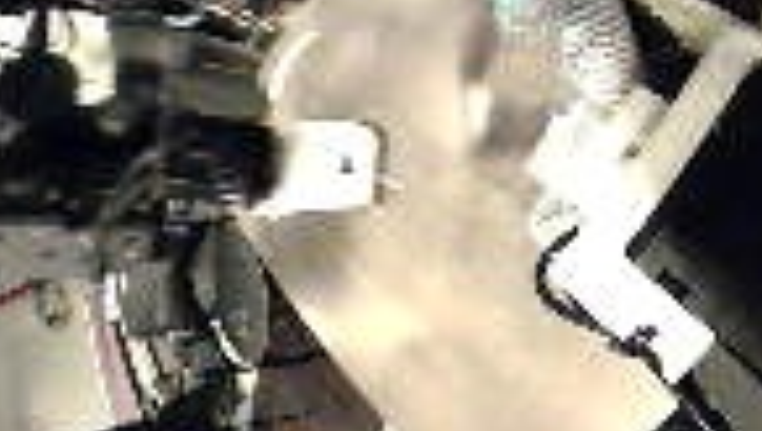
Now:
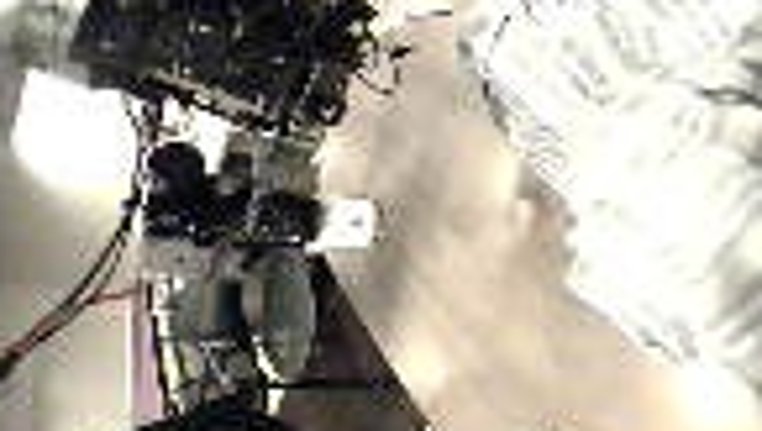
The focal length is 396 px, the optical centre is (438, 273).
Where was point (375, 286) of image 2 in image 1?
[300, 258]
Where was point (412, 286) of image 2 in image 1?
[339, 253]
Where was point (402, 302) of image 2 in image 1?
[330, 274]
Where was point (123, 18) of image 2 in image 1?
moved
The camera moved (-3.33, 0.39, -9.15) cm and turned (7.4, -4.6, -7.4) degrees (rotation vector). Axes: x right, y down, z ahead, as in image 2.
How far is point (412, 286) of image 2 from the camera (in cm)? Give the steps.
Same point in image 1: (339, 253)
Lens distortion: small
Corrected for the turn = (339, 253) rotated by (-7.4, 4.6, 7.4) degrees = (372, 294)
Parallax in x = 372 − 412 = -40 px
Pixels from centre = 372 − 438 = -66 px
Depth = (focal length × move right − pixels from centre × move ahead) / parallax = (396 × (-3.33) − (-66) × (-9.15)) / (-40) = (-1318.68 − 603.9) / (-40) = -1922.58 / (-40) = 48.1 cm
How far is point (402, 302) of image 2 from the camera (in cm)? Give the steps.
Same point in image 1: (330, 274)
Lens distortion: small
Corrected for the turn = (330, 274) rotated by (-7.4, 4.6, 7.4) degrees = (360, 313)
Parallax in x = 360 − 402 = -42 px
Pixels from centre = 360 − 438 = -78 px
Depth = (focal length × move right − pixels from centre × move ahead) / parallax = (396 × (-3.33) − (-78) × (-9.15)) / (-42) = (-1318.68 − 713.7) / (-42) = -2032.38 / (-42) = 48.4 cm
